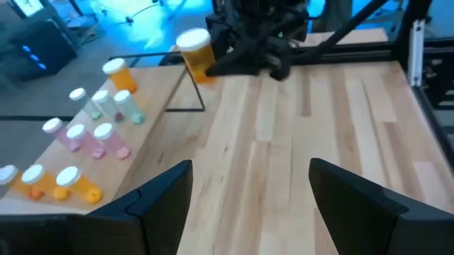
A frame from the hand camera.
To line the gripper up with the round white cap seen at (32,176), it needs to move 27 cm left.
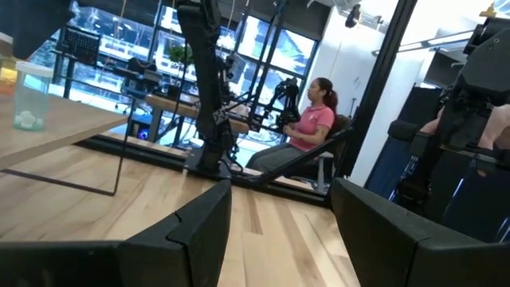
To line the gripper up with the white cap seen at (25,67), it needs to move 22 cm left.
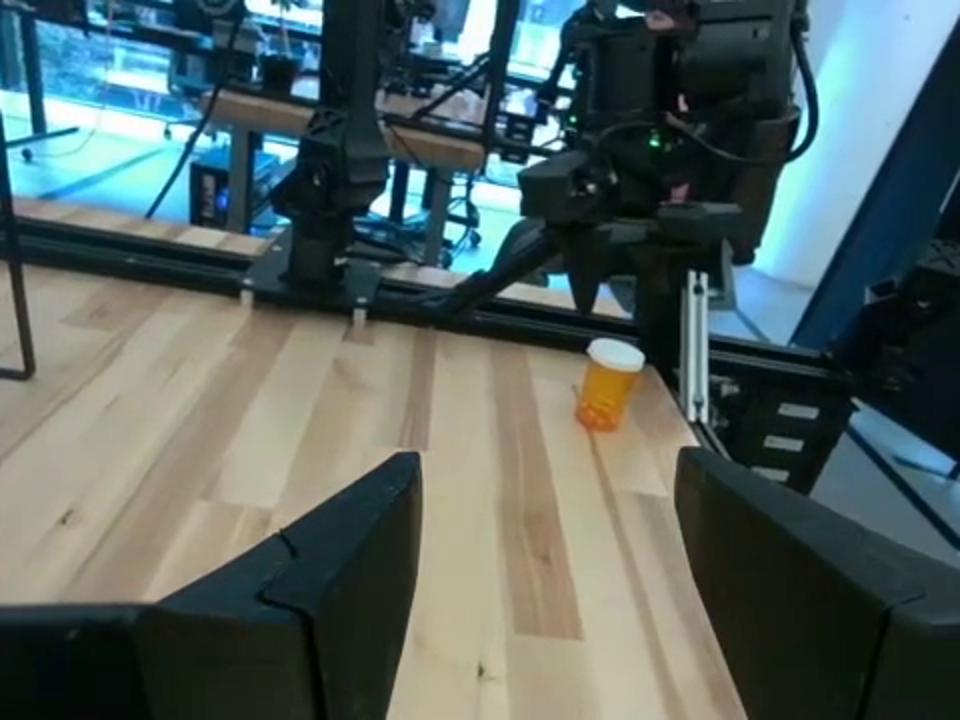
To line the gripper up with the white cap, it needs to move 9 cm right.
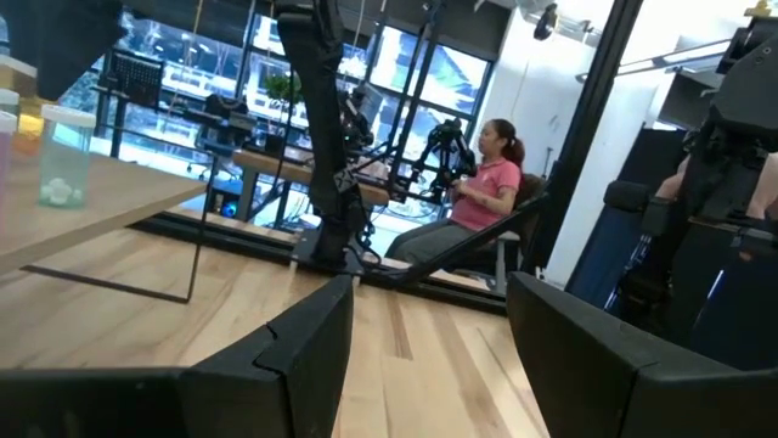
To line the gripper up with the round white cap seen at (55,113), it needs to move 22 cm left.
